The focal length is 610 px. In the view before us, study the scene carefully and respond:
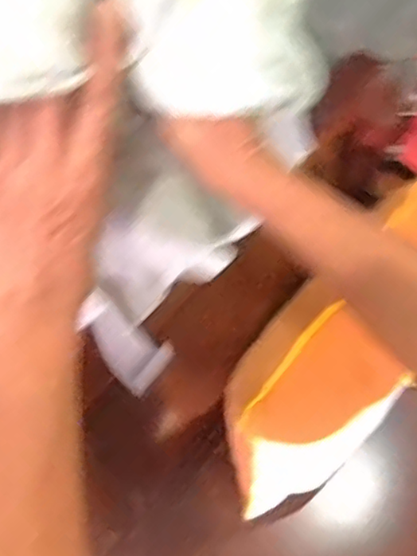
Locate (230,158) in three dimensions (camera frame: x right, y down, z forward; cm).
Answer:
(1.2, -6.9, 34.9)

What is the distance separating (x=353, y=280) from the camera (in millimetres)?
352

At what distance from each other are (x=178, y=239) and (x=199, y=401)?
1.743 ft

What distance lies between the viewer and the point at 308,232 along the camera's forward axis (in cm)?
35.4

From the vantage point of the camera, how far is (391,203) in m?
0.81

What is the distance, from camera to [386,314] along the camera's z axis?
1.146 feet

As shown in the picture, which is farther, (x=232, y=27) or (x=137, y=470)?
(x=137, y=470)

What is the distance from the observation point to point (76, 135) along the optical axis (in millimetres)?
314

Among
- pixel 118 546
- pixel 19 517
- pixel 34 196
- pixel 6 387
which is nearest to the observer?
pixel 19 517

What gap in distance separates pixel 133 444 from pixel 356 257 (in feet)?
2.25

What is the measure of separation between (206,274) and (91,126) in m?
0.20

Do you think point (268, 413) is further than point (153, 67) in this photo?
Yes

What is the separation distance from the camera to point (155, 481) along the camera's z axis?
944 millimetres

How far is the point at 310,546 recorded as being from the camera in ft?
3.09

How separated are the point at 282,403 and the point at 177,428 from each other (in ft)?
0.62

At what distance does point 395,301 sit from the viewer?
0.34m

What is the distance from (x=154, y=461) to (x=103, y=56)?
75.3 centimetres

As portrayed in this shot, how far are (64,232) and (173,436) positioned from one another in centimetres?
68.0

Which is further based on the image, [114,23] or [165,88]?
[165,88]

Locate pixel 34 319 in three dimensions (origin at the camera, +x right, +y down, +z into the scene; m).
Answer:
(-0.087, 0.020, 0.306)

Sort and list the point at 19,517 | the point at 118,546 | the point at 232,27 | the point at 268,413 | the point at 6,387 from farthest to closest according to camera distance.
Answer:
the point at 268,413
the point at 118,546
the point at 232,27
the point at 6,387
the point at 19,517

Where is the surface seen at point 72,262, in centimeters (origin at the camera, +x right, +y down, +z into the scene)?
(-7.5, -0.9, 33.3)

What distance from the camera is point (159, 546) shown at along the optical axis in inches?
36.32
